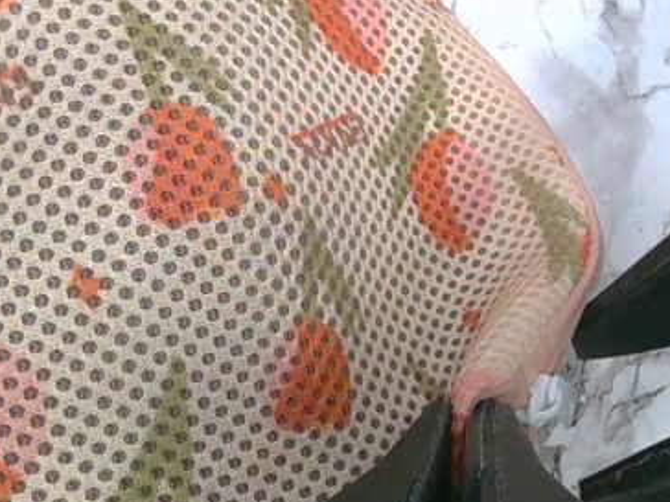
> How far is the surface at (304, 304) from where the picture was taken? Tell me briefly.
About 15.4 cm.
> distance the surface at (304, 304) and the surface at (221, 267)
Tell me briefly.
I get 1.7 cm.
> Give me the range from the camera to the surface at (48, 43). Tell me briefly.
Estimated at 15.1 cm.
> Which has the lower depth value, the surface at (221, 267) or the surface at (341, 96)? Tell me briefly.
The surface at (221, 267) is closer to the camera.
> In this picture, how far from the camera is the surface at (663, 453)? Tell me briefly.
The camera is 13.7 cm from the surface at (663, 453).
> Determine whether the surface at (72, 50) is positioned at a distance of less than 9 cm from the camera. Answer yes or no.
No.
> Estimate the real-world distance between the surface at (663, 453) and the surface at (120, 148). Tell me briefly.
11.1 cm
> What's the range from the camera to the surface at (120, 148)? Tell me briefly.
Close to 15.0 cm.
